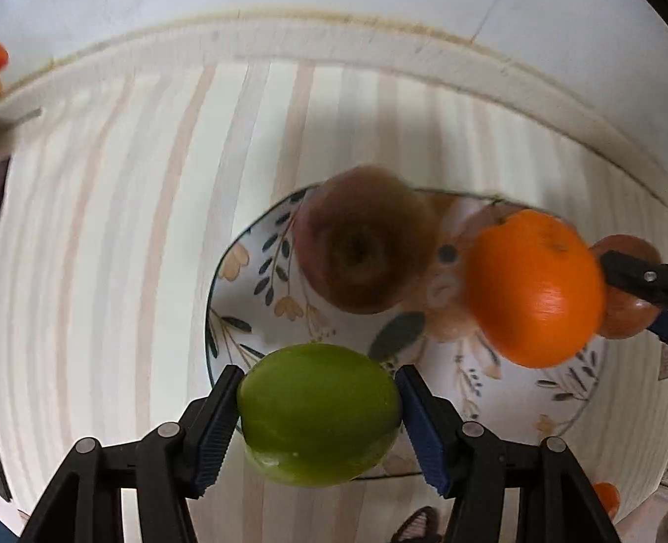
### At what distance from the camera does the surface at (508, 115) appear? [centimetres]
Maybe 21.0 cm.

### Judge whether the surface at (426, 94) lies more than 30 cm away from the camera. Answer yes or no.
no

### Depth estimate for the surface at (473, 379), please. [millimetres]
Around 166 mm.

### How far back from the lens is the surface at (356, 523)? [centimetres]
Approximately 15.2 cm.

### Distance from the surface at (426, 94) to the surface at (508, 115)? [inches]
Looks like 3.2 in.

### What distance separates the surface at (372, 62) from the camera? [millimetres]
It's 195 mm away.

